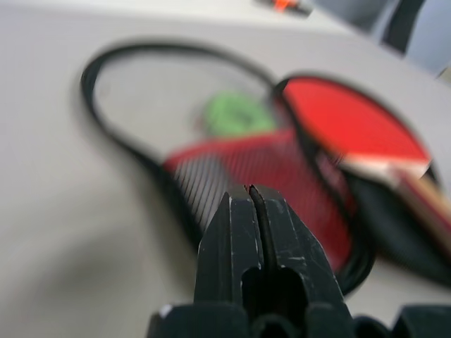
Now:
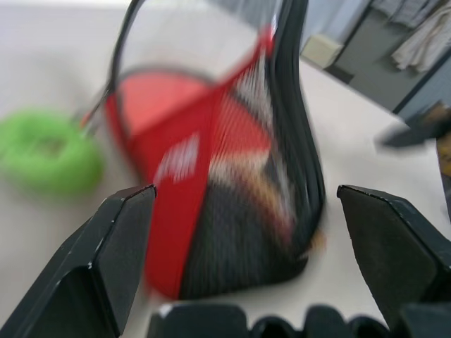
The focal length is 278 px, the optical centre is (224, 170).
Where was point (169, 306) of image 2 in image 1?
on the gripper
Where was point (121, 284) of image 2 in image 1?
on the gripper
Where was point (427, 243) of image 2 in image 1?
on the gripper
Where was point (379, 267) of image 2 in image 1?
on the gripper
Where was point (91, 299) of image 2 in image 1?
on the gripper
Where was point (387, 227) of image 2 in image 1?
on the gripper
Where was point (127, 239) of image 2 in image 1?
on the gripper
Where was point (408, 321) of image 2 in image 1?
on the gripper
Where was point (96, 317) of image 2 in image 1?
on the gripper
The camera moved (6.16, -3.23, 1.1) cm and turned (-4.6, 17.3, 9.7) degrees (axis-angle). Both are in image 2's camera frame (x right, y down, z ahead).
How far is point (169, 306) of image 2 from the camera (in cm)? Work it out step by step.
In image 1: it moves with the camera, so can't triangulate
Estimated depth ≈ 5.2 cm
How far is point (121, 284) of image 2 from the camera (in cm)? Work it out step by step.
In image 1: it moves with the camera, so can't triangulate
Estimated depth ≈ 6.9 cm
